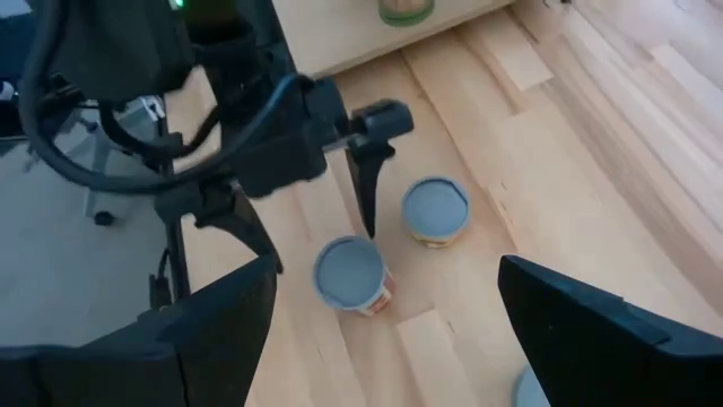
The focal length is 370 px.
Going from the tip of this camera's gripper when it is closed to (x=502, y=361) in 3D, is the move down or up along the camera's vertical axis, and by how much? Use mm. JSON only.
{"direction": "down", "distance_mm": 114}

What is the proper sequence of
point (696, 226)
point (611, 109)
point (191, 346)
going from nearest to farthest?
point (191, 346) < point (696, 226) < point (611, 109)

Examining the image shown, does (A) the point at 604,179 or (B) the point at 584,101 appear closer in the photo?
(A) the point at 604,179

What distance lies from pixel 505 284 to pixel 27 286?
203.8cm

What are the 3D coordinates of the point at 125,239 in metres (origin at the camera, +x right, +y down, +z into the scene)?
(-0.956, 0.134, 1.497)

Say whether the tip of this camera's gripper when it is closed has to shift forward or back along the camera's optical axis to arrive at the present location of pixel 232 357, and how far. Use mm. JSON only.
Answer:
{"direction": "back", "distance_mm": 32}

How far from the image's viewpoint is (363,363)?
1.104 feet

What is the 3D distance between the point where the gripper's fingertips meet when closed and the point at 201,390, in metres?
0.060

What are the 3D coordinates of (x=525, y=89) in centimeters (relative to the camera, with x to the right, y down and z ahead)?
(18.8, -13.1, 40.9)

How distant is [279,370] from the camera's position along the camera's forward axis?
350mm

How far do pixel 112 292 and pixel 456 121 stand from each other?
152.6 cm

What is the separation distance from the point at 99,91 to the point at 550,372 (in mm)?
201

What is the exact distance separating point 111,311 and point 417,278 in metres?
1.469

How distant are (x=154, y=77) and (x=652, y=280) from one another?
0.392m

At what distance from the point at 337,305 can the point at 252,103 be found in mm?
175

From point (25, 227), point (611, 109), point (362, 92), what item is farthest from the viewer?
point (25, 227)

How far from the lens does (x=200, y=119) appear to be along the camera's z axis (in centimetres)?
50.0

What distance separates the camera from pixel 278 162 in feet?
0.637

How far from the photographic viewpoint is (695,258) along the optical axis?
0.310m

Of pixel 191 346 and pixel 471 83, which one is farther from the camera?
pixel 471 83

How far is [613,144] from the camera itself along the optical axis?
36.4 cm

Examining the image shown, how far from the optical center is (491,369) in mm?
312

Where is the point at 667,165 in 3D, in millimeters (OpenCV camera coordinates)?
(294, -39, 345)

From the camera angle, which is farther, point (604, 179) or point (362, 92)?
point (362, 92)

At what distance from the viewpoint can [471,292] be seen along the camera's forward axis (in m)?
0.340

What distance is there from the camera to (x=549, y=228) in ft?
1.134

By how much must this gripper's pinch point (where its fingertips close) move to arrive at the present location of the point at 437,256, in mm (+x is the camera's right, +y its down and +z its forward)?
(67, 30, 250)
